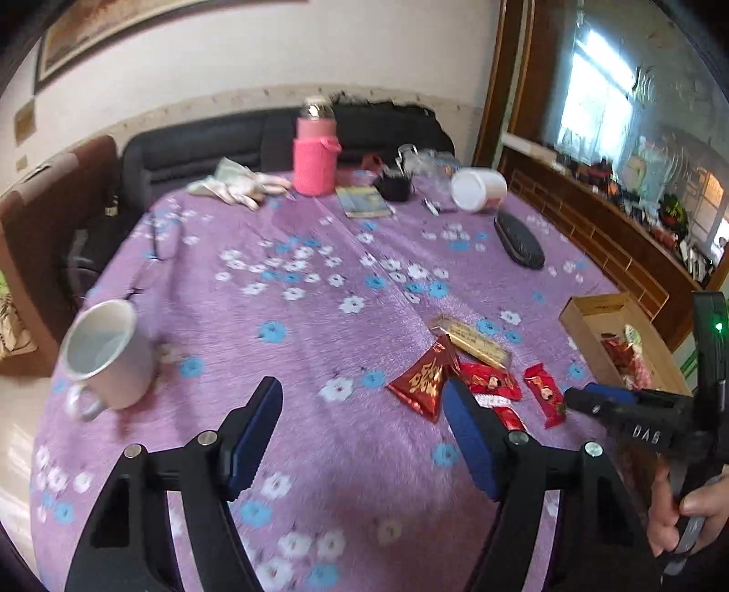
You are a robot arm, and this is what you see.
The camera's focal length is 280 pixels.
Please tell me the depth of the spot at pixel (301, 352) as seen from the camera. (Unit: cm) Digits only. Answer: 24.6
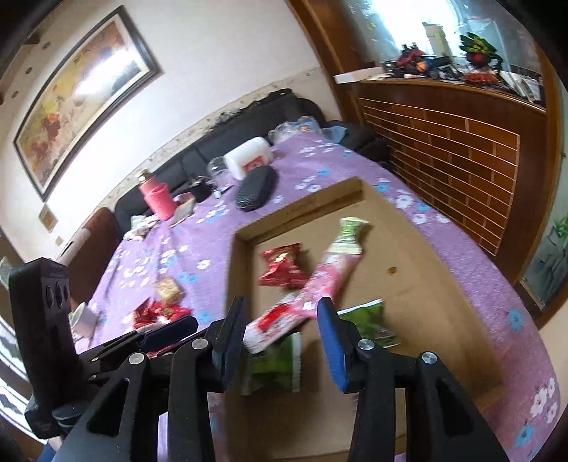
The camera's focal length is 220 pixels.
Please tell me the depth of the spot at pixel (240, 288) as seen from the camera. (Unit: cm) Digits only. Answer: 26.6
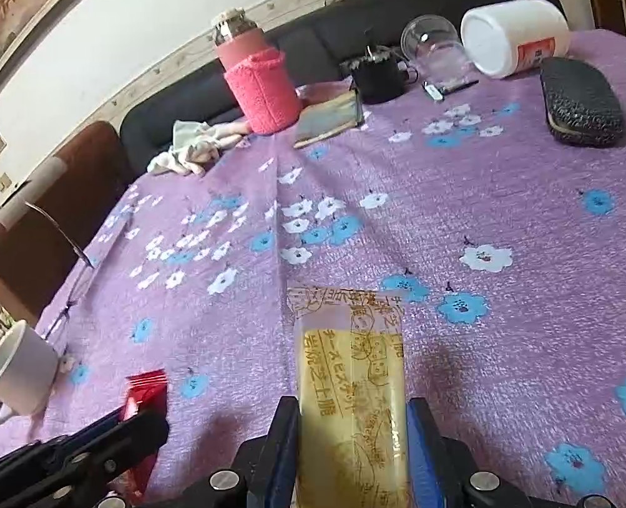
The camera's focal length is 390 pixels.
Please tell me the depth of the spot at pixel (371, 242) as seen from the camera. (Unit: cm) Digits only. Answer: 23.8
